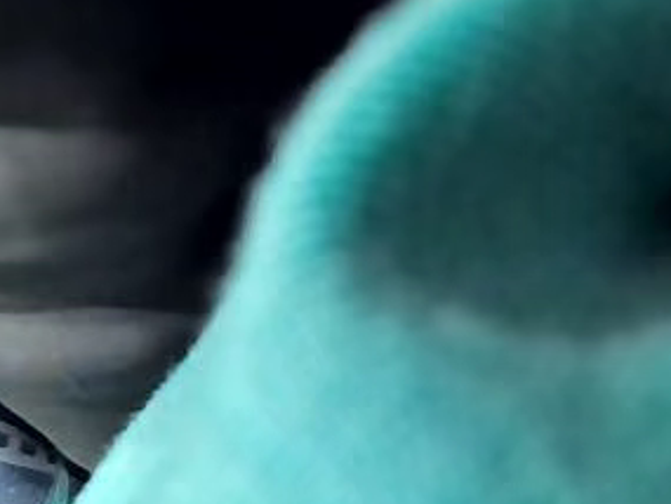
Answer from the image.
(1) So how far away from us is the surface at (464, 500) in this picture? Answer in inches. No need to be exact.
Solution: 2in
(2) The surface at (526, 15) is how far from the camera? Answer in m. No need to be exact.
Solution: 0.05m
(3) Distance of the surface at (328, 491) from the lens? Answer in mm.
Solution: 45mm
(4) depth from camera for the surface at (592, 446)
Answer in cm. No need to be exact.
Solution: 5cm
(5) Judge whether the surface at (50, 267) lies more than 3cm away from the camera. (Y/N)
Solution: Y
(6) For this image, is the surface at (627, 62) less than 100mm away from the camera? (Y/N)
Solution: Y
